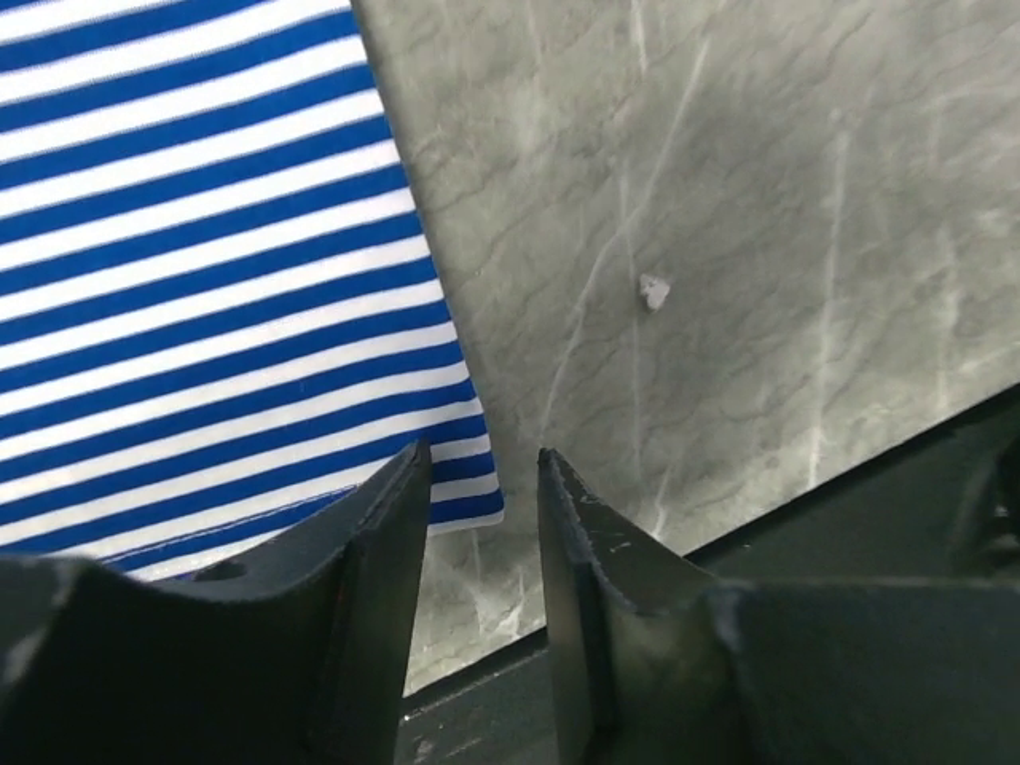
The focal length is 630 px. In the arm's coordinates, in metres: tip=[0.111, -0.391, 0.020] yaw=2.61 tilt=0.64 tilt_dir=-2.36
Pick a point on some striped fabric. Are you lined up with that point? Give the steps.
Striped fabric: pixel (228, 335)
Where the gripper would land, going straight down: (479, 451)
Error right in the picture ≈ -0.056 m
Error up in the picture ≈ 0.030 m
Picture right, in the arm's axes = (cos(yaw), sin(yaw)) = (cos(2.61), sin(2.61)) = (-0.862, 0.507)
Picture up, in the arm's axes = (-sin(yaw), cos(yaw)) = (-0.507, -0.862)
Move = error right * picture right + error up * picture up = -0.056 * (-0.862, 0.507) + 0.030 * (-0.507, -0.862) = (0.033, -0.054) m
Target = tip + move = (0.111, -0.391) + (0.033, -0.054) = (0.144, -0.445) m
Distance to move = sqrt(0.033^2 + (-0.054)^2) = 0.063 m
Lined up (within 0.02 m)? 0.063 >= 0.02, so no
